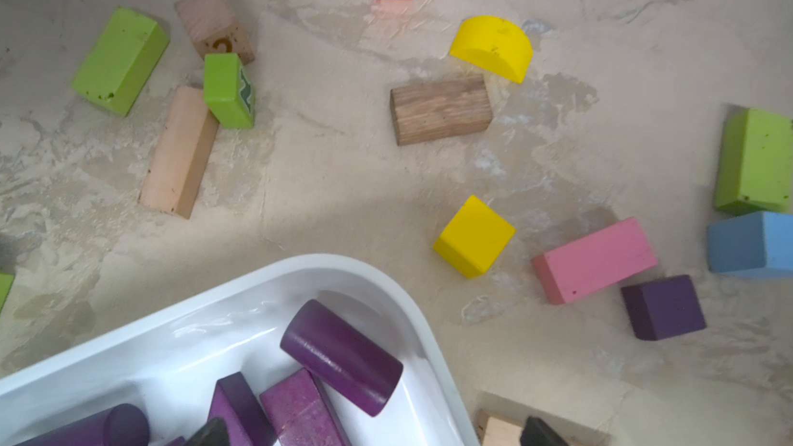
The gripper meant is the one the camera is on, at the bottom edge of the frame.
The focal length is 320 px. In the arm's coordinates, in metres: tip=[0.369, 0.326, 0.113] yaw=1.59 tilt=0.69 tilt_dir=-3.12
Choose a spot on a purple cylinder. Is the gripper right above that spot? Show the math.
Purple cylinder: at (341, 357)
Going straight down, the gripper lands at: (378, 399)
Gap right in the image ≈ -0.019 m
Gap up in the image ≈ 0.019 m
Image right, in the arm's axes = (cos(yaw), sin(yaw)) = (cos(1.59), sin(1.59)) = (-0.019, 1.000)
Image up, in the arm's axes = (-sin(yaw), cos(yaw)) = (-1.000, -0.019)
Move = gap right · image right + gap up · image up = -0.019 · (-0.019, 1.000) + 0.019 · (-1.000, -0.019) = (-0.019, -0.019) m
Goal = tip + move = (0.369, 0.326) + (-0.019, -0.019) = (0.350, 0.307) m
Length of the move = √((-0.019)² + (-0.019)²) = 0.027 m
Lined up (within 0.02 m)? 0.027 ≥ 0.02, so no
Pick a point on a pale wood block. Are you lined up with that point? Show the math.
Pale wood block: at (501, 444)
Going straight down, the gripper lands at: (378, 399)
Gap right in the image ≈ 0.067 m
Gap up in the image ≈ -0.023 m
Image right, in the arm's axes = (cos(yaw), sin(yaw)) = (cos(1.59), sin(1.59)) = (-0.019, 1.000)
Image up, in the arm's axes = (-sin(yaw), cos(yaw)) = (-1.000, -0.019)
Move = gap right · image right + gap up · image up = 0.067 · (-0.019, 1.000) + (-0.023) · (-1.000, -0.019) = (0.022, 0.067) m
Goal = tip + move = (0.369, 0.326) + (0.022, 0.067) = (0.391, 0.393) m
Length of the move = √(0.022² + 0.067²) = 0.071 m
Lined up (within 0.02 m)? 0.071 ≥ 0.02, so no
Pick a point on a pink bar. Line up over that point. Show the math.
Pink bar: at (594, 259)
Going straight down, the gripper lands at: (378, 399)
Gap right in the image ≈ 0.126 m
Gap up in the image ≈ 0.071 m
Image right, in the arm's axes = (cos(yaw), sin(yaw)) = (cos(1.59), sin(1.59)) = (-0.019, 1.000)
Image up, in the arm's axes = (-sin(yaw), cos(yaw)) = (-1.000, -0.019)
Move = gap right · image right + gap up · image up = 0.126 · (-0.019, 1.000) + 0.071 · (-1.000, -0.019) = (-0.073, 0.125) m
Goal = tip + move = (0.369, 0.326) + (-0.073, 0.125) = (0.296, 0.451) m
Length of the move = √((-0.073)² + 0.125²) = 0.145 m
Lined up before moving (within 0.02 m)? 0.145 ≥ 0.02, so no
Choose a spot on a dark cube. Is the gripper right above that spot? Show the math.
Dark cube: at (663, 308)
Going straight down, the gripper lands at: (378, 399)
Gap right in the image ≈ 0.163 m
Gap up in the image ≈ 0.045 m
Image right, in the arm's axes = (cos(yaw), sin(yaw)) = (cos(1.59), sin(1.59)) = (-0.019, 1.000)
Image up, in the arm's axes = (-sin(yaw), cos(yaw)) = (-1.000, -0.019)
Move = gap right · image right + gap up · image up = 0.163 · (-0.019, 1.000) + 0.045 · (-1.000, -0.019) = (-0.048, 0.162) m
Goal = tip + move = (0.369, 0.326) + (-0.048, 0.162) = (0.321, 0.488) m
Length of the move = √((-0.048)² + 0.162²) = 0.169 m
Lined up (within 0.02 m)? 0.169 ≥ 0.02, so no
